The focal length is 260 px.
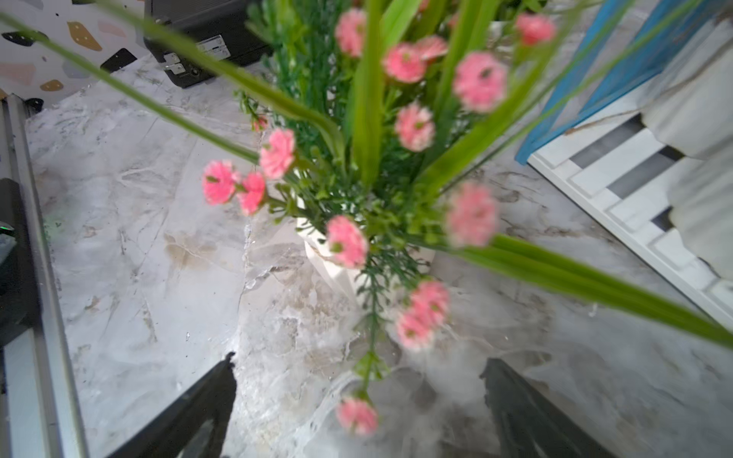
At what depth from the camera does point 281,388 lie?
0.170 meters

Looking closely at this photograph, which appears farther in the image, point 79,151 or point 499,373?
point 79,151

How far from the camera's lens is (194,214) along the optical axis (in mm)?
244

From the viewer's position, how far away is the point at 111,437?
168 mm

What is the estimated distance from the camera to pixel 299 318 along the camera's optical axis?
7.44 inches

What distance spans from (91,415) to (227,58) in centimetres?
36.0

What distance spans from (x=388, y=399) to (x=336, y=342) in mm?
47

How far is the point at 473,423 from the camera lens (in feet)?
0.492

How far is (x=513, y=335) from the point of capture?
16.8cm

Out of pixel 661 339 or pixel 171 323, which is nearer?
pixel 661 339

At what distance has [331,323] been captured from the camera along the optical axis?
0.185 m

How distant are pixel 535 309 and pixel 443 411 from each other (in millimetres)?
88

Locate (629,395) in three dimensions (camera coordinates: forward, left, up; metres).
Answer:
(0.148, -0.155, -0.091)

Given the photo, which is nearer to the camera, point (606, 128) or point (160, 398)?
point (160, 398)

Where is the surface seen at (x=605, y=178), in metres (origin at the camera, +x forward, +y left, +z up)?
(0.193, -0.184, 0.034)

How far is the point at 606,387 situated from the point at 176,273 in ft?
1.025

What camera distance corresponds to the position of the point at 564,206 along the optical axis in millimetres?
205

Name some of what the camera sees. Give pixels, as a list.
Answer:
- blossoms (415,128)
